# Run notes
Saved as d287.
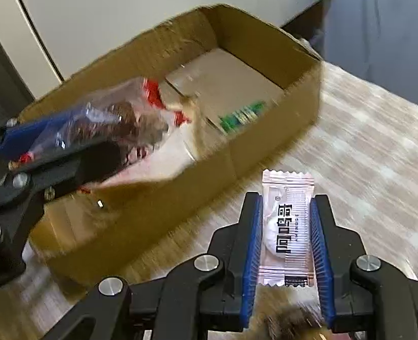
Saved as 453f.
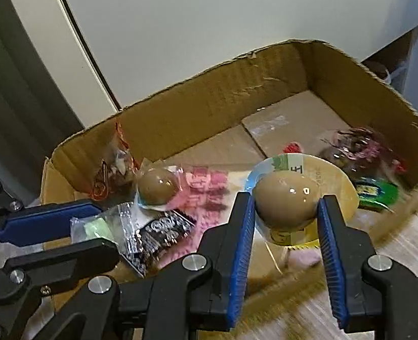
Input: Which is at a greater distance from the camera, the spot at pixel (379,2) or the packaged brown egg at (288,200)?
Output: spot at pixel (379,2)
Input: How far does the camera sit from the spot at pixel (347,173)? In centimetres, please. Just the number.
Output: 19.8
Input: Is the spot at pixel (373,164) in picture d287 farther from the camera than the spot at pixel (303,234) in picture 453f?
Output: Yes
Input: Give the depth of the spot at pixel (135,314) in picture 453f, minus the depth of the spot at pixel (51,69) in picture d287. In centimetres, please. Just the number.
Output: -24.3
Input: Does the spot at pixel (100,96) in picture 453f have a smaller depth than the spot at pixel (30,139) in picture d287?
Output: No
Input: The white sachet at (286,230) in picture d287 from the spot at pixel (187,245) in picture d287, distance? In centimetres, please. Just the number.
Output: 12.6
